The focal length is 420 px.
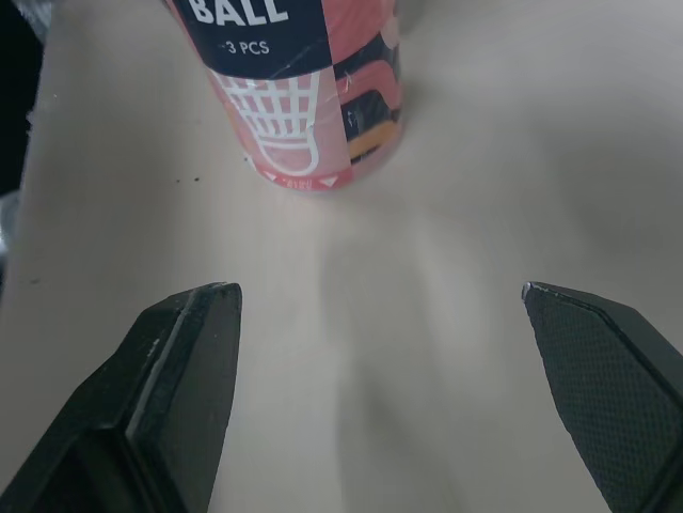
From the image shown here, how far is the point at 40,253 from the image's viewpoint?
0.143 metres

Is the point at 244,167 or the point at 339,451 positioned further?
the point at 244,167

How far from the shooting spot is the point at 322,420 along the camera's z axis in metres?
0.110

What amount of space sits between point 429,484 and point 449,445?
0.41 inches

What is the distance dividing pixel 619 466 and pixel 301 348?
78mm

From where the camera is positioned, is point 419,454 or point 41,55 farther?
point 41,55

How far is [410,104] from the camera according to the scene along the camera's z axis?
0.158 meters

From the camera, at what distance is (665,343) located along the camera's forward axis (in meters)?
0.067

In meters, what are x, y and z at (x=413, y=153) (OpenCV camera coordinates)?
(0.025, -0.037, 0.147)

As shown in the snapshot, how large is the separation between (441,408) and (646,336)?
0.176 ft

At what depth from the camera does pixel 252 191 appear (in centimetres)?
14.7

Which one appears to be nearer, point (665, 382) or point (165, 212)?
point (665, 382)

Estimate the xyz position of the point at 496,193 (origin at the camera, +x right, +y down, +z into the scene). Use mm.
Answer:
(50, -21, 136)

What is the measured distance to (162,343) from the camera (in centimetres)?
6.6

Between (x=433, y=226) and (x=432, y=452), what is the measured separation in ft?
0.218

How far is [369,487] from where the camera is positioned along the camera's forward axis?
3.99 inches

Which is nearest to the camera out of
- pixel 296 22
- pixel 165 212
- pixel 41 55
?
pixel 296 22

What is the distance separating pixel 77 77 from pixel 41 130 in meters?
0.033

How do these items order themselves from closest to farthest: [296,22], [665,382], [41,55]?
[665,382] → [296,22] → [41,55]

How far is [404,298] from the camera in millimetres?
124

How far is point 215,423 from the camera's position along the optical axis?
0.248 feet

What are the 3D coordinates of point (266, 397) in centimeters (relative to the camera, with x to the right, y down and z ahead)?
(-2.1, 3.8, 11.4)

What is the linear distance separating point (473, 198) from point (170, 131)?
118mm
